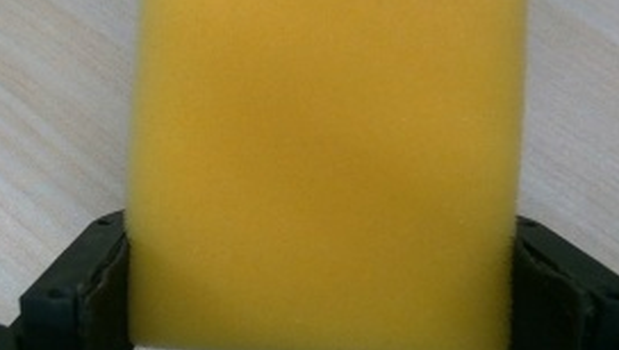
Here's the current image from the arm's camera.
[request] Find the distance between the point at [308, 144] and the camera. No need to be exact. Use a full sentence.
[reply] From where the picture was taken, the point at [308, 144] is about 83 mm away.
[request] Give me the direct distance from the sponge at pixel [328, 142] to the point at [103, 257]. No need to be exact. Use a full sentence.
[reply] The distance separating the sponge at pixel [328, 142] and the point at [103, 257] is roughly 41 mm.
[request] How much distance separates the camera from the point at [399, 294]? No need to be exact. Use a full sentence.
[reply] The distance from the camera to the point at [399, 294] is 82 mm.
